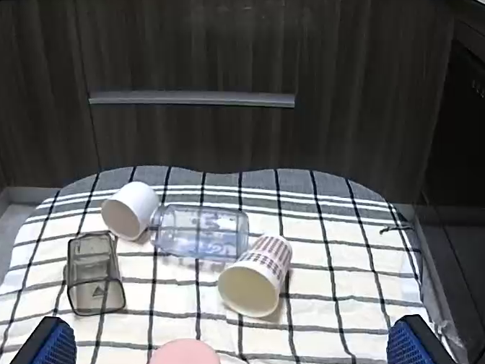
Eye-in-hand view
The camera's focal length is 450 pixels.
In the robot's view, is the striped paper cup seen at (x=255, y=274) narrower than 32 mm? Yes or no?
=> no
In which direction, left or right, would the white cup seen at (x=129, y=209) need to slide to be horizontally centred in this wrist-camera image?
=> right
From the camera's view, to reach the striped paper cup seen at (x=255, y=274), which way must the white cup seen at (x=129, y=209) travel horizontally?
=> right
